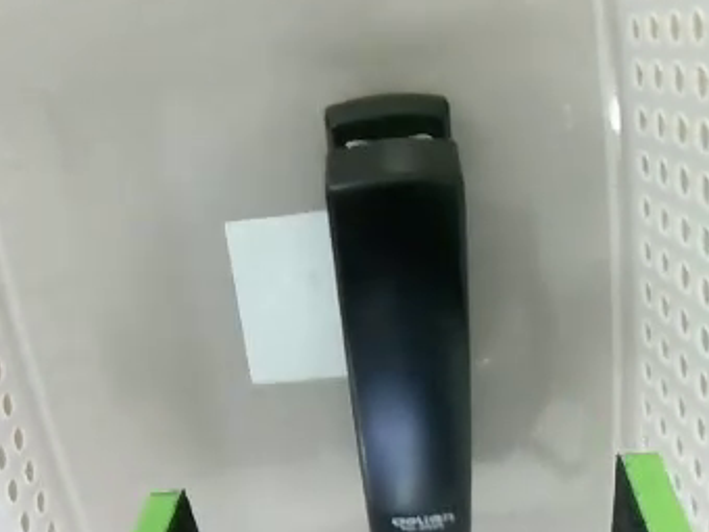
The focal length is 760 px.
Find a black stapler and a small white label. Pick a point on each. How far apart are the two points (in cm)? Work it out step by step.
Black stapler: at (399, 318), depth ≈ 16.6 cm
Small white label: at (280, 299), depth ≈ 21.7 cm
Gap in the image plane ≈ 2.9 cm
Depth gap = 21.7 - 16.6 = 5.1 cm
Distance = sqrt(gap in the image plane^2 + depth gap^2) = sqrt(2.9^2 + 5.1^2) = 5.9 cm
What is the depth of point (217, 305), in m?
0.218
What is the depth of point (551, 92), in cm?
19.5
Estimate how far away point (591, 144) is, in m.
0.199
